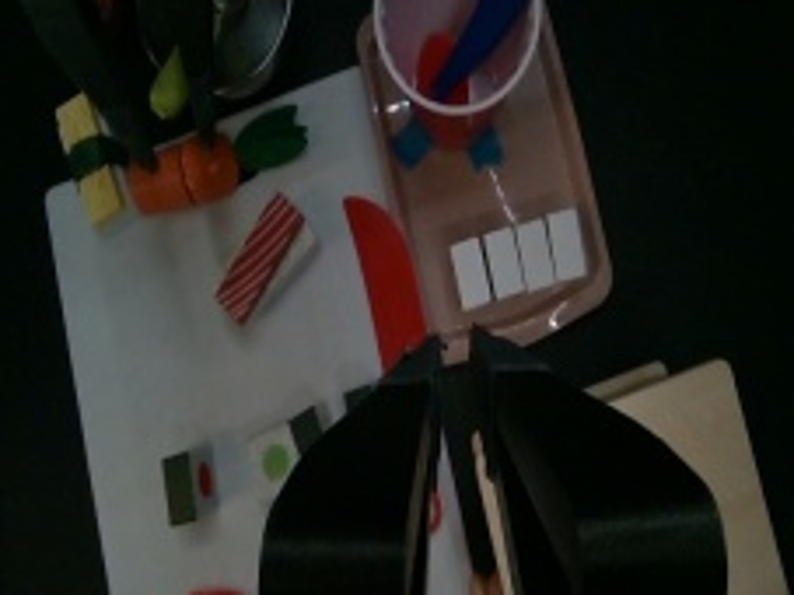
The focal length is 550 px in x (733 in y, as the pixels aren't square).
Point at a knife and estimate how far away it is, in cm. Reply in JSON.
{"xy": [386, 257], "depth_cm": 42.1}
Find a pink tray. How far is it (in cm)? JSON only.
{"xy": [442, 201], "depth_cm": 42.6}
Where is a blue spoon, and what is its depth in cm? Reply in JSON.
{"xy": [494, 22], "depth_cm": 34.3}
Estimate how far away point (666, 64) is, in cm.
43.1
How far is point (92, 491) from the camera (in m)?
0.420
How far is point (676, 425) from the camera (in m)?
0.302
